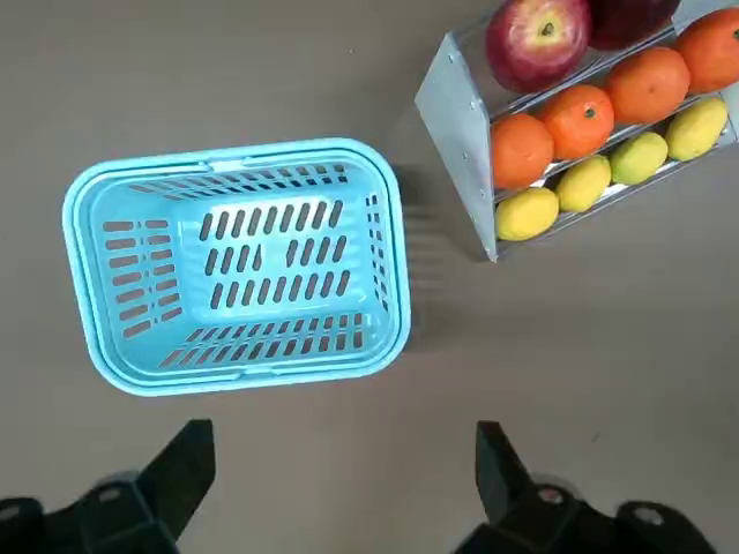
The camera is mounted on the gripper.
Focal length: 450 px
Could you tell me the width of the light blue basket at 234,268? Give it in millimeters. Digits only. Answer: 319
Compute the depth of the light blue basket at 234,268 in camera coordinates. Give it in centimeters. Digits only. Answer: 60.9
